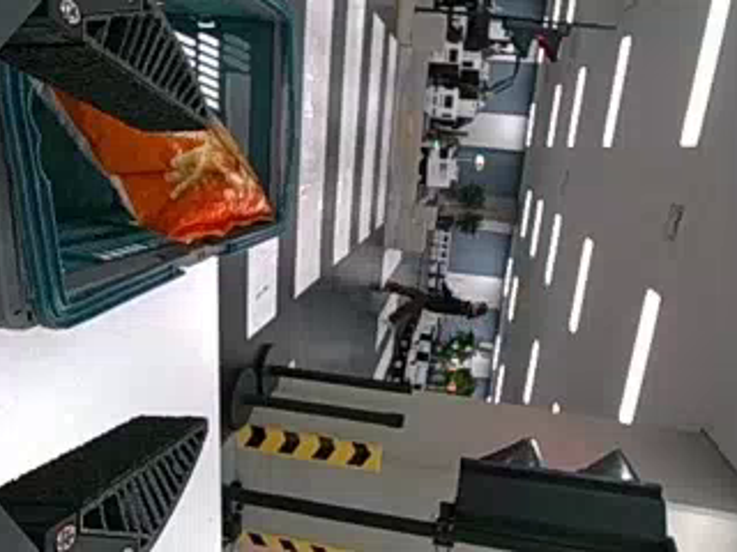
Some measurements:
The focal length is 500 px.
The picture puts the point at (316, 472) at a depth of 8.9 feet.
The camera sees the point at (346, 514) at a depth of 5.9 feet.
Looking through the camera, the point at (401, 261) is about 30.5 feet away.
The segment joining the point at (351, 175) and the point at (111, 159) has a length of 14.0 feet.
From where the picture was taken, the point at (111, 159) is about 1.1 feet away.
